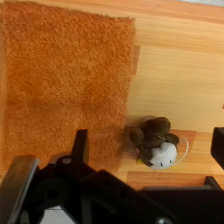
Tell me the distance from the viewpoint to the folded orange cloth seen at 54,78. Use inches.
8.9 in
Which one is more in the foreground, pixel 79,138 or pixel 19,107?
pixel 79,138
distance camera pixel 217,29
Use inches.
9.2 in
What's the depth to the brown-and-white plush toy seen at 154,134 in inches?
9.5 in
